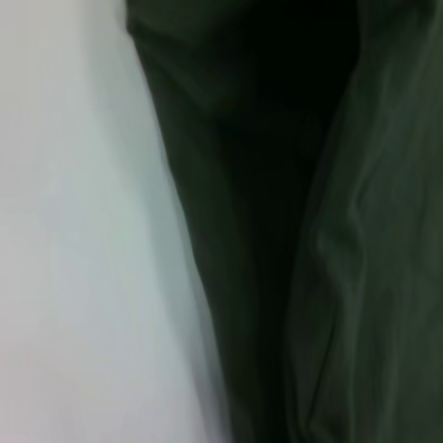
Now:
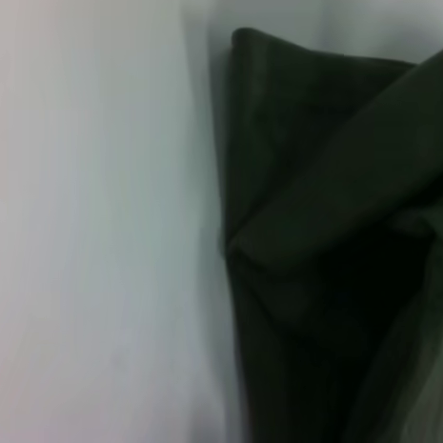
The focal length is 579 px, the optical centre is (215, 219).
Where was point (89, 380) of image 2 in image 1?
[20, 247]
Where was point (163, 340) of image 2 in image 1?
[101, 196]
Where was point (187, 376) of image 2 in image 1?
[137, 229]
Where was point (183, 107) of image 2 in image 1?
out of view
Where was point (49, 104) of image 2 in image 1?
out of view
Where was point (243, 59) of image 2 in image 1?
out of view
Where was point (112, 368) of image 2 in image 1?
[46, 231]
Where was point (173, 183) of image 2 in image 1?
[77, 17]
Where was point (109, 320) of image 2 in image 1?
[29, 183]
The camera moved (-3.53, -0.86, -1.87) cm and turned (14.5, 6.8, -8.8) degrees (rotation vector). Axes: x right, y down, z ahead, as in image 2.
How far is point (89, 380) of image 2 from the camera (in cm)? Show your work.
Match in image 1: (20, 247)
Lens distortion: small
Without the rotation = (20, 247) rotated by (-14.5, -6.8, 8.8) degrees = (-84, 364)
Shift in x = -84 - 89 = -173 px
Pixels from centre = -84 - 215 = -299 px
Depth = (focal length * move right - pixels from centre * move ahead) / shift = (579 * (-3.53) - (-299) * (-1.87)) / (-173) = (-2043.87 - 559.13) / (-173) = -2603 / (-173) = 15.0 cm
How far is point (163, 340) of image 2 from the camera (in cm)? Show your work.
Match in image 1: (101, 196)
Lens distortion: small
Without the rotation = (101, 196) rotated by (-14.5, -6.8, 8.8) degrees = (18, 322)
Shift in x = 18 - 163 = -145 px
Pixels from centre = 18 - 215 = -197 px
Depth = (focal length * move right - pixels from centre * move ahead) / shift = (579 * (-3.53) - (-197) * (-1.87)) / (-145) = (-2043.87 - 368.39) / (-145) = -2412.26 / (-145) = 16.6 cm
